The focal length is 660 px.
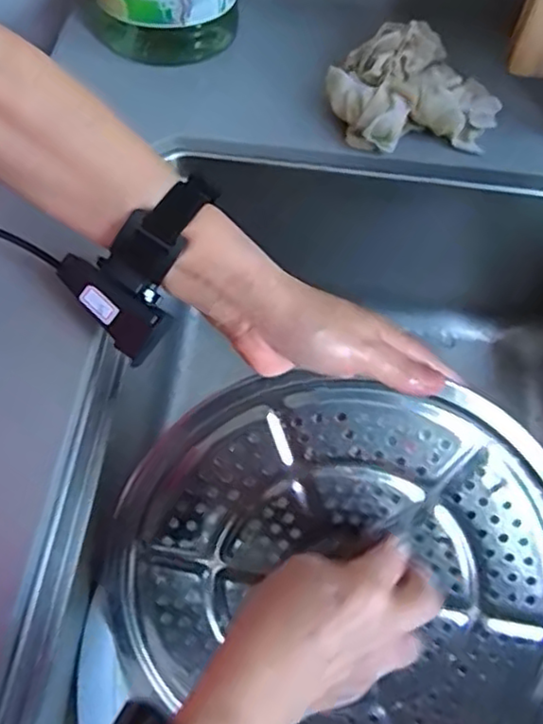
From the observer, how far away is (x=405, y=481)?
1.424ft

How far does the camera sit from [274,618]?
1.161 feet

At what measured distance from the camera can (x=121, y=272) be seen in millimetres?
381

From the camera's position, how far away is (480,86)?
1.655ft

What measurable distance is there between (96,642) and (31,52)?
0.37m

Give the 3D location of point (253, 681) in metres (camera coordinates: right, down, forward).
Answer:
(-0.011, 0.139, 0.325)

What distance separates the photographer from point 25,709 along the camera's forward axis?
39.7 centimetres

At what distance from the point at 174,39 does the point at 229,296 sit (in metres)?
0.28

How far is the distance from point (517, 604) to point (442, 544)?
6.0 centimetres

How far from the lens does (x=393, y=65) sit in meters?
0.48

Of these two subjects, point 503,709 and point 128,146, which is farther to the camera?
point 503,709

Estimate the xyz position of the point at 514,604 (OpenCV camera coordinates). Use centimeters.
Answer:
(14.5, 14.4, 46.4)

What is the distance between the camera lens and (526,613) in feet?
1.53

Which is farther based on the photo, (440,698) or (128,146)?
(440,698)

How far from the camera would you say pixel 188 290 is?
37.6 cm

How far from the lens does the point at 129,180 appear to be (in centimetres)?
34.6

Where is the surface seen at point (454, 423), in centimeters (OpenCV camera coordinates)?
(10.6, 3.2, 42.3)

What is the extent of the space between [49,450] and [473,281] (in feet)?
1.48

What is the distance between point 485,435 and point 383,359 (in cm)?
8.6

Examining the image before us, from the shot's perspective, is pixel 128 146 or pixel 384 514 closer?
pixel 128 146

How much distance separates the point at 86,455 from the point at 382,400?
20.0 centimetres
